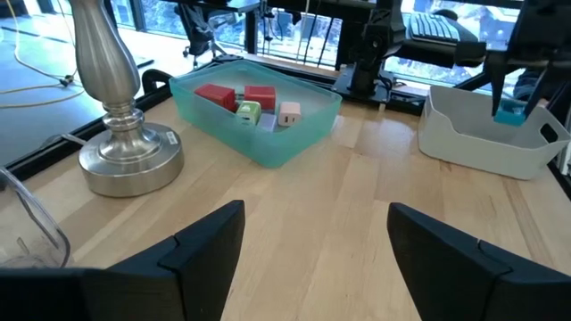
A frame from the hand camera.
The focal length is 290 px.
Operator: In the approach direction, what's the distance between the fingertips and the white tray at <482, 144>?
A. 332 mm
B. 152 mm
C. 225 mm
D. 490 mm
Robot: A
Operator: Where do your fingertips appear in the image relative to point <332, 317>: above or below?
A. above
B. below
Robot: A
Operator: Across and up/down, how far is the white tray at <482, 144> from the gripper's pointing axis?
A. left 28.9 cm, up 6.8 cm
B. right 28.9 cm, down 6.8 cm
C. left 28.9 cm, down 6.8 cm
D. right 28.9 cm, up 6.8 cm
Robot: B
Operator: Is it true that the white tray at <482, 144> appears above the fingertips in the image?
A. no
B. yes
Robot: B
